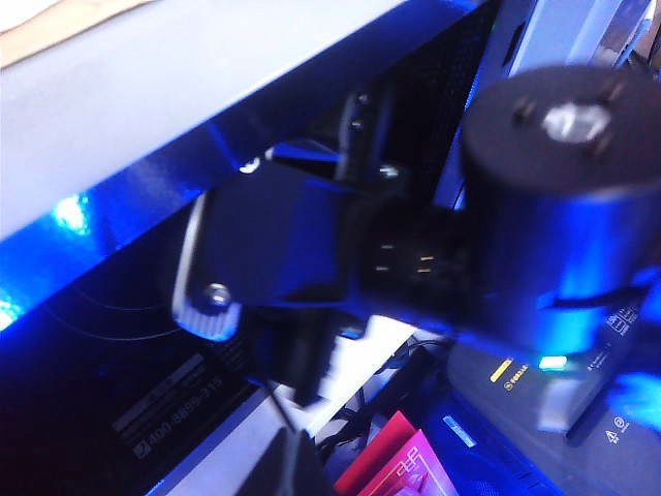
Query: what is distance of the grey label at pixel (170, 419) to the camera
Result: 0.261m
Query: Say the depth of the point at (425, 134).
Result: 0.291m
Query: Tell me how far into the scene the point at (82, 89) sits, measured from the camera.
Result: 0.100m
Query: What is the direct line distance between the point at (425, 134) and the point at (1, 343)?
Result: 0.279m
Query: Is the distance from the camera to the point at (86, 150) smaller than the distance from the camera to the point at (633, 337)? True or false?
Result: true
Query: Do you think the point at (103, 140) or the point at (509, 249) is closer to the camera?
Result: the point at (103, 140)
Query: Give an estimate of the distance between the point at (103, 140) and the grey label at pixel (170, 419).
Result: 0.209m
